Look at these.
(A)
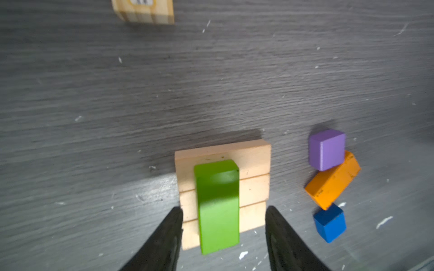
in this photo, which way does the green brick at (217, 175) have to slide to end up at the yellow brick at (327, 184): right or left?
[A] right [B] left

A

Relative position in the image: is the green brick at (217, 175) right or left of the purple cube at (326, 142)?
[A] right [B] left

B

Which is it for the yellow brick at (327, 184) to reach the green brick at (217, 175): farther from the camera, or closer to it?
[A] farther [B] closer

B

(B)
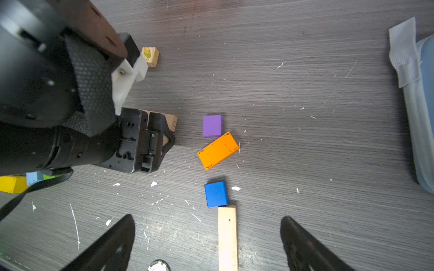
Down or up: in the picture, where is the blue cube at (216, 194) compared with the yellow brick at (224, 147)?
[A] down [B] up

A

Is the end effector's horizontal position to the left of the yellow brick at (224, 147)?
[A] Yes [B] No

A

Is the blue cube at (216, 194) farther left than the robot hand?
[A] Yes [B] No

B

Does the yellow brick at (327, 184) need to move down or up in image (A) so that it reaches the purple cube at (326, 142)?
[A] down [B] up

B

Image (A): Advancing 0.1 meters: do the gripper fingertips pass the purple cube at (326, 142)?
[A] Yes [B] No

A

